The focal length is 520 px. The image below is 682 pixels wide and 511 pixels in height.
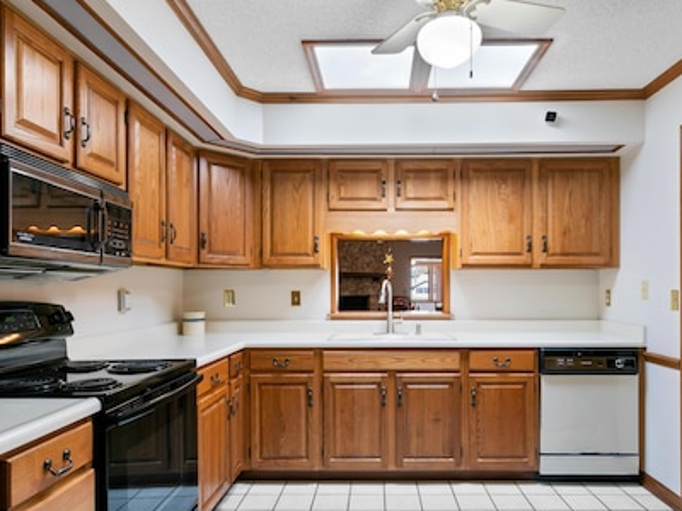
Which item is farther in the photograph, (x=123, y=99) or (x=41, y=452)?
(x=123, y=99)

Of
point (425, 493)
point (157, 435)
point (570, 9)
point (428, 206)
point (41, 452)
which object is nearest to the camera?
point (41, 452)

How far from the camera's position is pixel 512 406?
10.0 feet

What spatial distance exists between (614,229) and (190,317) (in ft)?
9.48

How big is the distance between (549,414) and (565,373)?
27 centimetres

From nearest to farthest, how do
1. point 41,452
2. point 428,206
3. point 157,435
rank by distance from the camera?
1. point 41,452
2. point 157,435
3. point 428,206

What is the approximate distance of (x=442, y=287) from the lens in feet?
12.4

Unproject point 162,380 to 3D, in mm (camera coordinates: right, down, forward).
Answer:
(-646, 463, 1920)

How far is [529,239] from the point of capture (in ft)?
11.3

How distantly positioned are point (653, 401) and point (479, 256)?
136 centimetres

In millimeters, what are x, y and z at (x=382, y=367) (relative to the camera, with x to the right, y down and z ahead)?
(260, 685, 3123)

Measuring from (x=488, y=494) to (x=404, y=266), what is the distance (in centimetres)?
163

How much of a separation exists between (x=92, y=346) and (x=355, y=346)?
4.62 feet

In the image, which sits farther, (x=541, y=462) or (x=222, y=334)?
(x=222, y=334)

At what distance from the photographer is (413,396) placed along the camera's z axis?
10.2 feet

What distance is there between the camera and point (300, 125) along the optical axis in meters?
3.33

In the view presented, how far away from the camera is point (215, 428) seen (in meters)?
2.65

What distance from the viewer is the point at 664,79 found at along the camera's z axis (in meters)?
2.93

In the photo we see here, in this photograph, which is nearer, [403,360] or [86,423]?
[86,423]

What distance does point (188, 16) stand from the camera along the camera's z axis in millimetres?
2366

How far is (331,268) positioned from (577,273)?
1784 mm

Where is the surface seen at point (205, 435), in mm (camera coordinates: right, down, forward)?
(-650, 875, 2507)

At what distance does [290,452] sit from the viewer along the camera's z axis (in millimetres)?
3122
